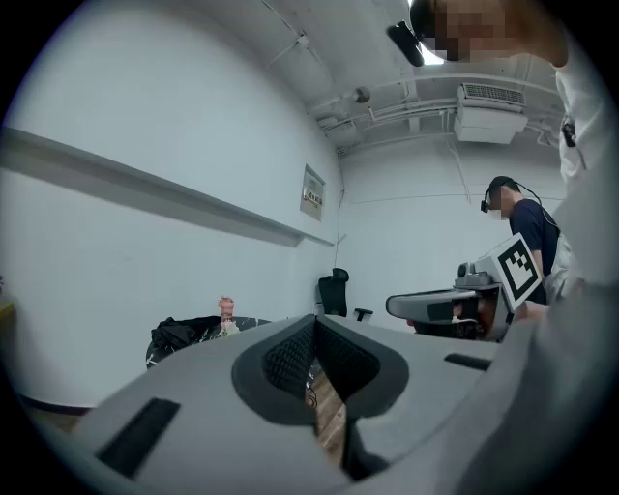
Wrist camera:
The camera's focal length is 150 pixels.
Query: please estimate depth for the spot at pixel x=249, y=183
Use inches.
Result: 35.1
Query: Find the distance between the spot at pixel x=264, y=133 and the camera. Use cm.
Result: 96.7
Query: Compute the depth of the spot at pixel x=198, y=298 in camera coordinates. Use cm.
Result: 74.7
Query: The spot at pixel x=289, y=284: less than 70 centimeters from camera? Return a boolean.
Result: false
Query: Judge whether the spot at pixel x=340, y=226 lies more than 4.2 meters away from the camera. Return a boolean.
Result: false
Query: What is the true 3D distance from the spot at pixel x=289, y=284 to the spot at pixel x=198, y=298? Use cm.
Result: 86.0
